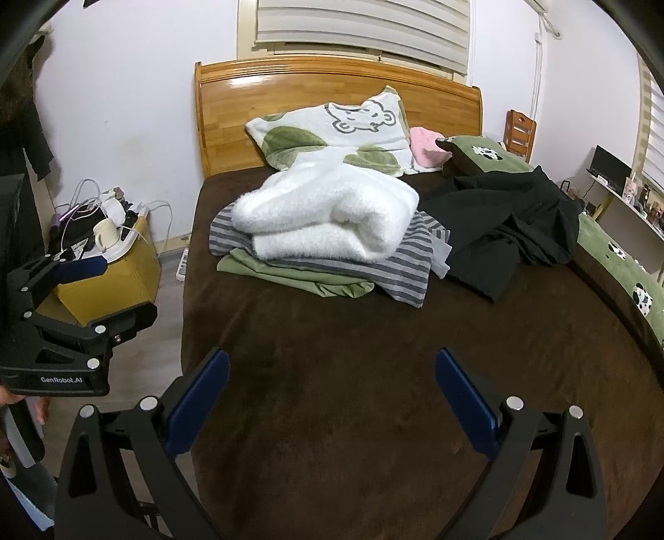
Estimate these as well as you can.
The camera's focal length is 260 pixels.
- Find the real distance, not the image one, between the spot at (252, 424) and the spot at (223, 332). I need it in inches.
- Approx. 6 in.
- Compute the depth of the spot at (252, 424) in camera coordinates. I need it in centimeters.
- Approx. 26 cm.
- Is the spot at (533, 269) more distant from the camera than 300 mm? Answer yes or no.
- Yes.
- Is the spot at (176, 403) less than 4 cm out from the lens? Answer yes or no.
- No.
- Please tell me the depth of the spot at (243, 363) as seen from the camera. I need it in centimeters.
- Approx. 32 cm.
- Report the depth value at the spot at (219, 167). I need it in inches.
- Approx. 34 in.
